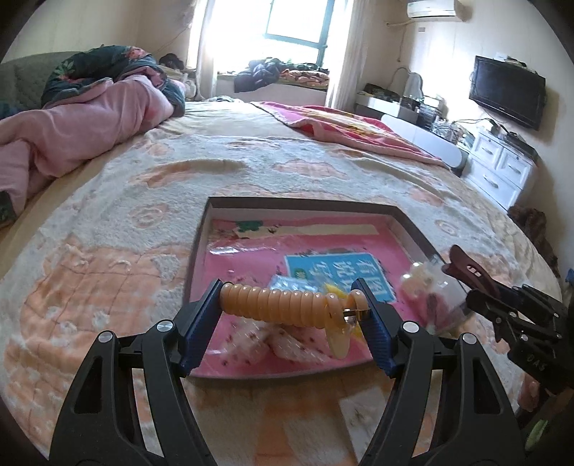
| pixel (170, 151)–pixel (138, 90) distance (centimeters) | 31.8 |
| camera range to pixel (308, 101) (centimeters) | 248.7 |
| pixel (382, 94) camera distance (centimeters) | 236.2 |
